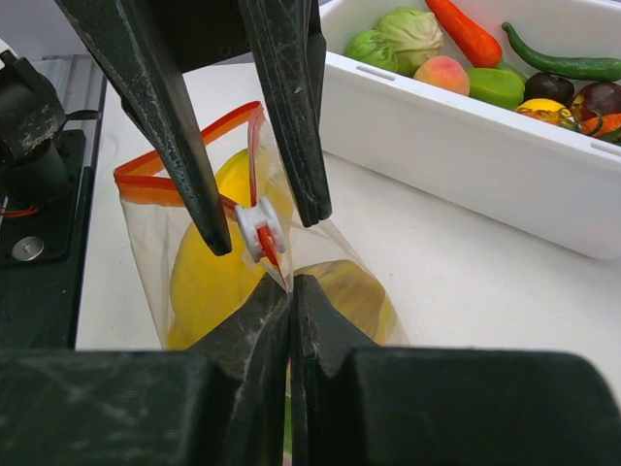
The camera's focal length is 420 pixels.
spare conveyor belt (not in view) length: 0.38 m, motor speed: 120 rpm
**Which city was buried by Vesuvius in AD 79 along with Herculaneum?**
Pompeii

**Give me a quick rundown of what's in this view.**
Black gripper fingers are around the top of a clear zip bag with an orange-red seal and a white slider, and there are yellow items inside the bag. Behind it on a white surface is a white bin of assorted fruit and vegetables. Part of another black device shows at the left edge.

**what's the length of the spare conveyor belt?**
The spare conveyor belt is 0.38 m long.

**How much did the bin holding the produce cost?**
Can't tell from a photo.

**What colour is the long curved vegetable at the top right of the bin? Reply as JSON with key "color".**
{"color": "green"}

